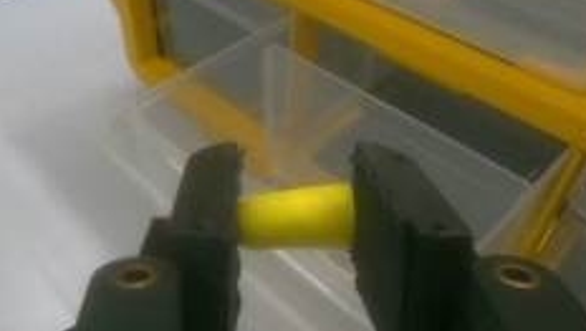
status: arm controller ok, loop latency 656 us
depth from camera for pixel <226, 284>
[metres] Round it.
It's 0.07 m away.
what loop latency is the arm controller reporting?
656 us
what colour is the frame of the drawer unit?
The frame is a yellow-orange colour.
Taking depth into account, what's the distance between pixel <3, 137> and the yellow earplug near <294, 218>? [metres] Round it.
approx 0.29 m
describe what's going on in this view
A dark two-fingered gripper is holding a small bright yellow cylindrical piece between its fingertips. Behind it is a clear plastic drawer with a divider, pulled out of a unit with a yellow-orange frame. The surface around it is pale, and the picture is a bit blurry.
